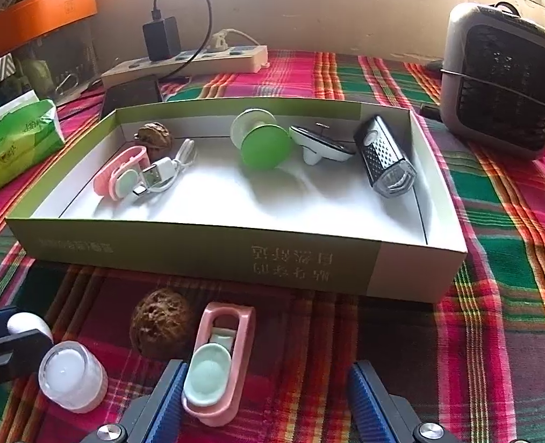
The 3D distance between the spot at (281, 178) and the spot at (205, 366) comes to 137 millimeters.
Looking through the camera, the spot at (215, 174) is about 221 millimeters away.
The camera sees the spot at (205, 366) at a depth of 104 millimeters.
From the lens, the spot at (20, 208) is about 161 millimeters away.
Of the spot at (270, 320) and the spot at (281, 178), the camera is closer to the spot at (270, 320).
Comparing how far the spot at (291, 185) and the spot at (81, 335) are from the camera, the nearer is the spot at (81, 335).
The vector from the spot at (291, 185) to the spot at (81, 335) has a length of 148 millimeters.
